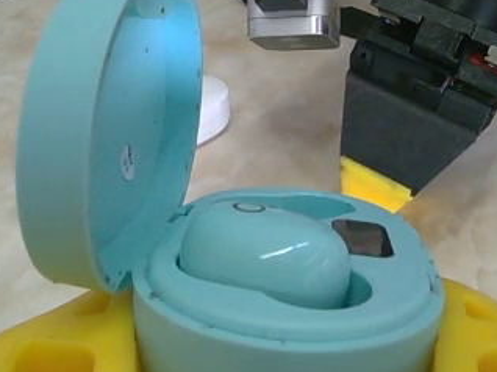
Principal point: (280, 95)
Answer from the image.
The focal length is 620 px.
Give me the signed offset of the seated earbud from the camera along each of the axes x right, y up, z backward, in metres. 0.001, -0.018, -0.071
